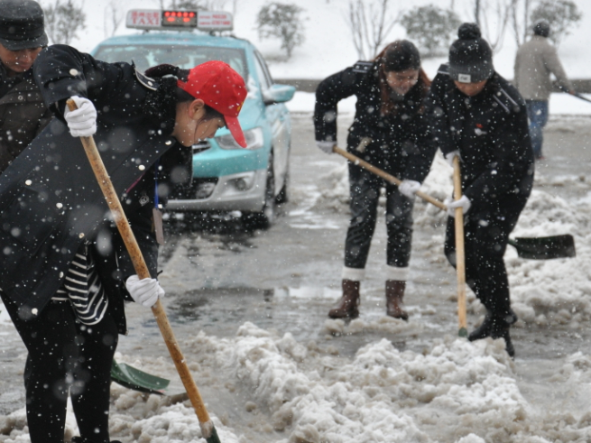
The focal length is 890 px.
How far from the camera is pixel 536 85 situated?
1133cm

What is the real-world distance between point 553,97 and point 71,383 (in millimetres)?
23350

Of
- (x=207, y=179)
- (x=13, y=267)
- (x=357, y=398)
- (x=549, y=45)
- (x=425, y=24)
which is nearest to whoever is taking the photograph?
(x=13, y=267)

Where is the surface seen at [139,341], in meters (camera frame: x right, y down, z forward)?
(-0.89, 0.69, 5.06)

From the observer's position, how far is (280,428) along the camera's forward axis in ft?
12.7

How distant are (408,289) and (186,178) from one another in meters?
3.63

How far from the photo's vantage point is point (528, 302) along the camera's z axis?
5.82 metres

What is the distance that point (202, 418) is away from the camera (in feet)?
10.2

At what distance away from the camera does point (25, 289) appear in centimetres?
268

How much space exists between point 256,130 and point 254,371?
374 cm

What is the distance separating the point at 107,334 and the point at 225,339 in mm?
2046

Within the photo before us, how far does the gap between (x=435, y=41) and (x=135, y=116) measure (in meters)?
29.1

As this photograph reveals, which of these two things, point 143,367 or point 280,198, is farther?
point 280,198

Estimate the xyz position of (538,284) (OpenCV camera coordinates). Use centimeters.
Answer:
(165, 43, 608)

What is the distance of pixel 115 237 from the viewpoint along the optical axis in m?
2.87

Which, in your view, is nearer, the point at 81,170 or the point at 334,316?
the point at 81,170

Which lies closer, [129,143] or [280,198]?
[129,143]

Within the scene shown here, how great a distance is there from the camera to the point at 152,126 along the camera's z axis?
2.84 metres

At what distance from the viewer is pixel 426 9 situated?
31166mm

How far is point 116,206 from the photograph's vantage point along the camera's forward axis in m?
2.64

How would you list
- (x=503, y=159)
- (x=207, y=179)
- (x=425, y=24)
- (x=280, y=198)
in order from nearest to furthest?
(x=503, y=159) < (x=207, y=179) < (x=280, y=198) < (x=425, y=24)

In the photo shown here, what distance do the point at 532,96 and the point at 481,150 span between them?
21.9 ft

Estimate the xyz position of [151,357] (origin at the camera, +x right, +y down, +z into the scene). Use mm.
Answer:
(-771, 727, 4731)
